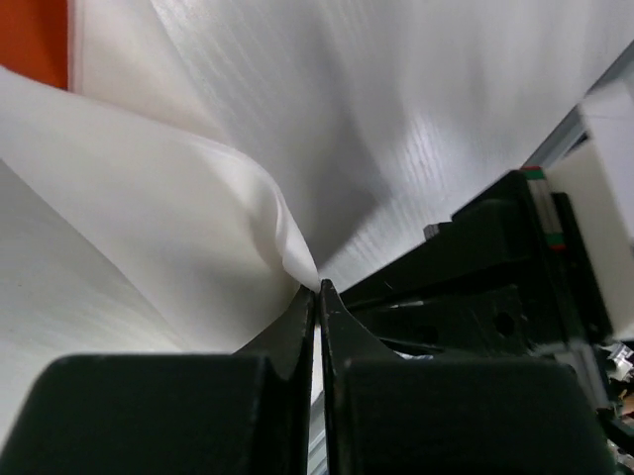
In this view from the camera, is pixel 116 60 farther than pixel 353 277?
No

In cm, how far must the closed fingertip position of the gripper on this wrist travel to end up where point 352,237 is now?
6.5

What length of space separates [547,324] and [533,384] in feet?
0.333

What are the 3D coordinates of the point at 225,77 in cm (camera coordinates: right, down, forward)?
(-3.0, -5.3, 12.4)

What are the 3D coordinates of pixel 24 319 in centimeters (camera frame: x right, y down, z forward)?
(-9.5, 2.6, 12.1)

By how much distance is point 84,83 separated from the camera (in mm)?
103

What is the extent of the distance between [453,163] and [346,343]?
0.185 metres

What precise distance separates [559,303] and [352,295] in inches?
3.22

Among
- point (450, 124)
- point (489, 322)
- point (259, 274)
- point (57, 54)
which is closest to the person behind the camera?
point (57, 54)

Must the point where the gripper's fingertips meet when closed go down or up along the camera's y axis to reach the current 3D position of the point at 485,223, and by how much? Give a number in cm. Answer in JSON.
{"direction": "up", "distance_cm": 2.4}

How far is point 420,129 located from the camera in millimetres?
201

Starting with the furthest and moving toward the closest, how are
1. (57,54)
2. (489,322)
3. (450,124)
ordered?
(450,124), (489,322), (57,54)

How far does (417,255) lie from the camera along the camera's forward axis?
155 millimetres

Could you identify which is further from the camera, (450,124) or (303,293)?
(450,124)

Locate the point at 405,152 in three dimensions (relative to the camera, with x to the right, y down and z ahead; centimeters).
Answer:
(4.7, -4.7, 20.3)

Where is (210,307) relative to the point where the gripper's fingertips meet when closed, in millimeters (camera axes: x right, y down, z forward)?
(-44, 11, 13)

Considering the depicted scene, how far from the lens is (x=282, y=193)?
0.529 feet

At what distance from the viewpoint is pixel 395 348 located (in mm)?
167

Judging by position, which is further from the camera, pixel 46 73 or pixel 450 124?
pixel 450 124

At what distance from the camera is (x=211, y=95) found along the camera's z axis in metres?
0.124

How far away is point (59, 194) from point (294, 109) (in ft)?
0.277

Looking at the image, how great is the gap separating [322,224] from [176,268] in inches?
2.87

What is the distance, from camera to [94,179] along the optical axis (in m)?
0.113

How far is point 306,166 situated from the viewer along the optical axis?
164 millimetres

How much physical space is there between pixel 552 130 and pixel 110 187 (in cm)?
32.4

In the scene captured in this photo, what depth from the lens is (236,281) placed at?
162 mm

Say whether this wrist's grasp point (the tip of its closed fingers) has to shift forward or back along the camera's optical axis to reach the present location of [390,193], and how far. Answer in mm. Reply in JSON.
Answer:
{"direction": "forward", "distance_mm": 61}
